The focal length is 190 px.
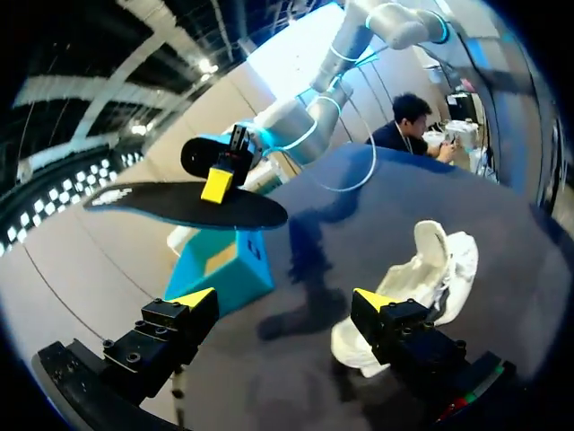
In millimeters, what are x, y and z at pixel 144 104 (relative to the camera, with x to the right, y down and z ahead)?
(-4408, -3627, 3895)

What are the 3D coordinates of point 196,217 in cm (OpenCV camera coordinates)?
(-7.4, -0.2, 14.7)

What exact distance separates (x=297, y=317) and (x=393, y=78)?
2.762 meters

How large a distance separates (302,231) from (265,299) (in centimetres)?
24.5

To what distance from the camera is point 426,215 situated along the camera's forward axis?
1.160 feet

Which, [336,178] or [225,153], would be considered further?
[336,178]

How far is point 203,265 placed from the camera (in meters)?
0.741

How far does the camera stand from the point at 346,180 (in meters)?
0.680

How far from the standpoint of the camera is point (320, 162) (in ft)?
3.266

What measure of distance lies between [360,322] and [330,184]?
2.274 feet

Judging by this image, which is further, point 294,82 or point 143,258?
point 143,258

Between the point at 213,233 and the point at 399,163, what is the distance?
2.538ft

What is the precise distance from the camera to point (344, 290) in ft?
1.151

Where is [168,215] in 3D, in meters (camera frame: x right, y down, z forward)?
(-0.096, -0.003, 0.135)

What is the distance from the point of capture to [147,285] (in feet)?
5.086

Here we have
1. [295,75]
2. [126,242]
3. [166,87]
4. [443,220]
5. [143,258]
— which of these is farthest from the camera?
[166,87]

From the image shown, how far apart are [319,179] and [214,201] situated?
2.305 feet

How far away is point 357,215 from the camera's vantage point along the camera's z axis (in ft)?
1.646

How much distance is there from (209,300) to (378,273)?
1.114 ft

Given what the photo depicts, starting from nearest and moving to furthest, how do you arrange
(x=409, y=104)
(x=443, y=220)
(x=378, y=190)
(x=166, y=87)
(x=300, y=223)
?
(x=443, y=220) → (x=378, y=190) → (x=300, y=223) → (x=409, y=104) → (x=166, y=87)

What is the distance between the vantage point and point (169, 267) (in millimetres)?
1957

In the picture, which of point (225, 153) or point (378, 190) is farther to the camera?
point (378, 190)

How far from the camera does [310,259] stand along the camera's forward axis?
47.5 centimetres
